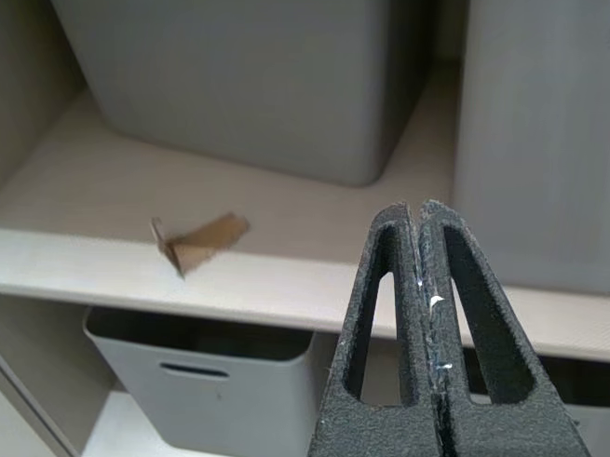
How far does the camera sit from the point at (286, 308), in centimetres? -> 53.8 centimetres.
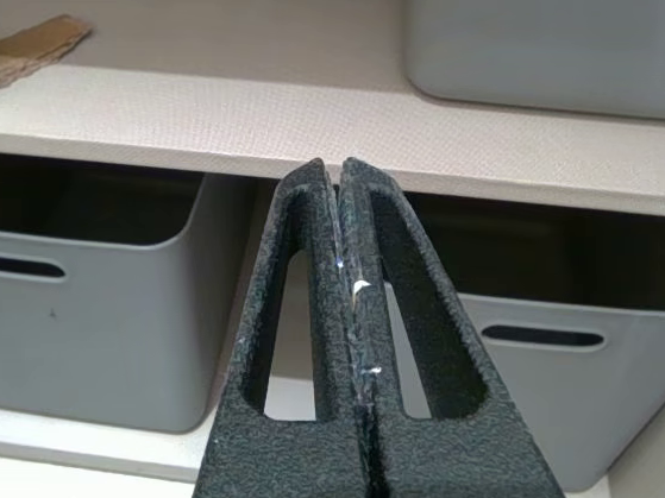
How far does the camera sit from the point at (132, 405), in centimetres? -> 69.4 centimetres.
